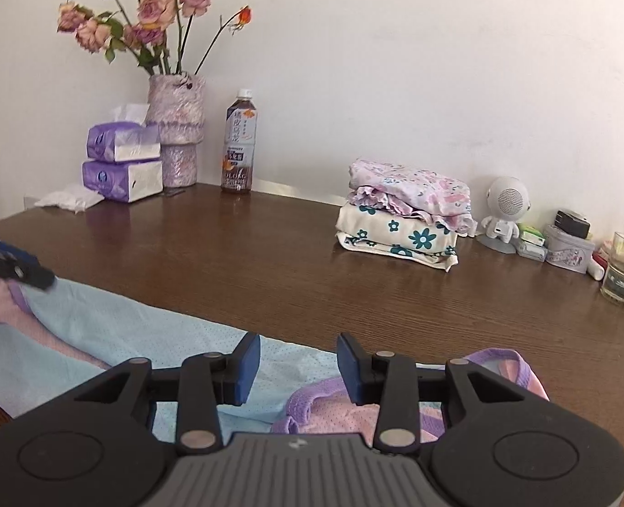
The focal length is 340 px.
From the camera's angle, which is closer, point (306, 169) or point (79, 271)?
point (79, 271)

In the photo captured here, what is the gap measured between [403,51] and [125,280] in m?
0.60

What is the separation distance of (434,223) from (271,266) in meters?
0.22

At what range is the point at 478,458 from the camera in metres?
0.05

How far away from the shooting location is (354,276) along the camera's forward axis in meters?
0.39

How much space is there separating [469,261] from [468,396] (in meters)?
0.46

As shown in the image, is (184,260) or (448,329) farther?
(184,260)

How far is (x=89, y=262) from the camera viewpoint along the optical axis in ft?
1.08

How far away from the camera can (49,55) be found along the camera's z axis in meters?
0.75

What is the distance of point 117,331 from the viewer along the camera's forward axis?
0.750 feet

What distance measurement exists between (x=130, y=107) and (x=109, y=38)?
174mm

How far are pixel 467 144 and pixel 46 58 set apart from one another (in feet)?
4.32

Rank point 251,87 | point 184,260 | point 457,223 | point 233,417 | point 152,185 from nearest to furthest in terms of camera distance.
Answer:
point 233,417 < point 184,260 < point 457,223 < point 152,185 < point 251,87

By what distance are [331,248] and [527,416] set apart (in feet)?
1.33

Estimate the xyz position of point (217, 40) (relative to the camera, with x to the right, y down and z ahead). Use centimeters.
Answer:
(-20.4, -47.1, 62.4)

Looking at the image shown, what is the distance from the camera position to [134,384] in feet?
0.24

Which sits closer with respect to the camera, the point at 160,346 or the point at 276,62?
the point at 160,346

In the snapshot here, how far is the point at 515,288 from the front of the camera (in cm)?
41.1

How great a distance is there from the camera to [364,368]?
10.1 centimetres

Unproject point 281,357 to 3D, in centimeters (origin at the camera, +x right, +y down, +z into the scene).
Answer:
(-2.1, 7.1, 22.6)

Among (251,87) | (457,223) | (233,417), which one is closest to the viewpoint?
(233,417)

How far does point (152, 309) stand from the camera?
250 mm

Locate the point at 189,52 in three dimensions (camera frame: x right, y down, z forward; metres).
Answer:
(-0.278, -0.465, 0.648)
